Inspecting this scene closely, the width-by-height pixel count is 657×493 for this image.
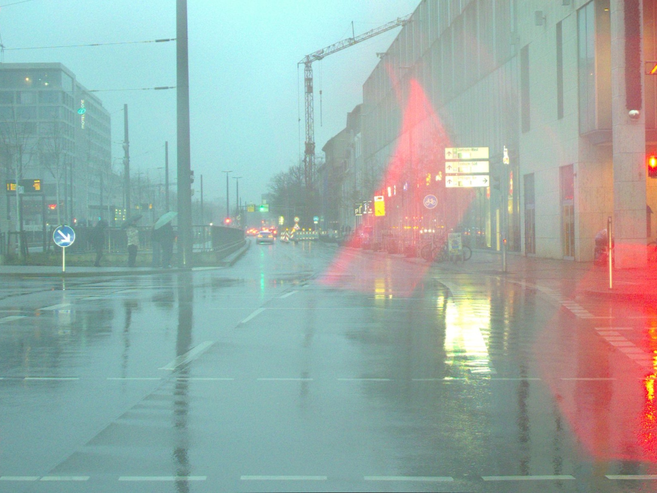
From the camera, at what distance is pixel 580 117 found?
172 ft

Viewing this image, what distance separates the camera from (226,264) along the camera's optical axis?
50.0m

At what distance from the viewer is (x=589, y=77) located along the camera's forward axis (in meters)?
50.8

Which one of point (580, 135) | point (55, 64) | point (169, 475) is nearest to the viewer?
point (169, 475)

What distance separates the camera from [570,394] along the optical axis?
5578 centimetres

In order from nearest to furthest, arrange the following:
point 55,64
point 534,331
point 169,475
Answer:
point 169,475 < point 55,64 < point 534,331

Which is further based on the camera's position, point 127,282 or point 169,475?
point 127,282

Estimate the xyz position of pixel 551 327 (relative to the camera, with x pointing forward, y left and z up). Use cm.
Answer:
(5666, -899, -324)

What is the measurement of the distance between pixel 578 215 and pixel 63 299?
958 inches

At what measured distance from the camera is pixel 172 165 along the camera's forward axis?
130 ft

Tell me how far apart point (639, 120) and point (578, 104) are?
36.8 ft

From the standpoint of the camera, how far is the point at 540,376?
5620 centimetres

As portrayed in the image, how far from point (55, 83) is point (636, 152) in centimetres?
1844

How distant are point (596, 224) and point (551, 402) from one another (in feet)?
29.4

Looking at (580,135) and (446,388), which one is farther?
(446,388)

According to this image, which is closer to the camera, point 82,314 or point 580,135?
point 82,314

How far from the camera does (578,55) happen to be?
172 ft

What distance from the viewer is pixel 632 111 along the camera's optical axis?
44.9 meters

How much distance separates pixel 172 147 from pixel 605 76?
16.6 m

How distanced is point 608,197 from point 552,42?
9464 mm

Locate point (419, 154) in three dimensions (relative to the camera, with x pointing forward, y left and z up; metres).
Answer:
(56.82, -3.66, 3.69)

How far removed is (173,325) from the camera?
131 feet

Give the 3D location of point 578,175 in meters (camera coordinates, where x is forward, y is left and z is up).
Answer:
(56.05, -9.98, 2.80)
